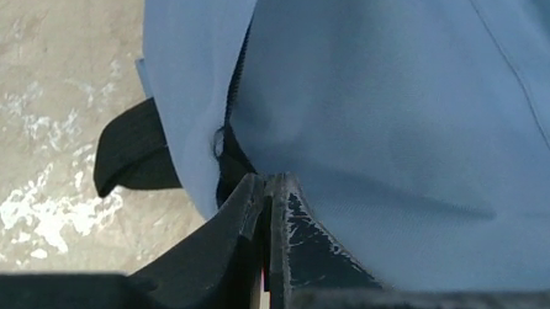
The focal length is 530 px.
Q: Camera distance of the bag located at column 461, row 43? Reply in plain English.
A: From where the picture was taken, the bag located at column 461, row 43 is about 0.285 meters away.
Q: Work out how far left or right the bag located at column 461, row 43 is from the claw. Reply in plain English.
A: The sideways correction needed to align the end effector with the bag located at column 461, row 43 is 0.094 meters to the right.
